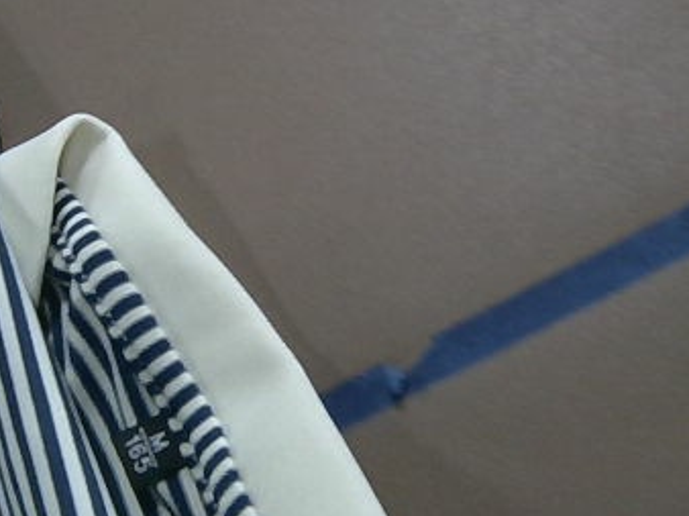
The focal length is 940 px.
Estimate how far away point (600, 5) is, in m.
0.228
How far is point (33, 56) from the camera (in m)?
0.286
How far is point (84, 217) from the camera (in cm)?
21.3
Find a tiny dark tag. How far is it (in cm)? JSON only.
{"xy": [147, 445], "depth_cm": 19.6}
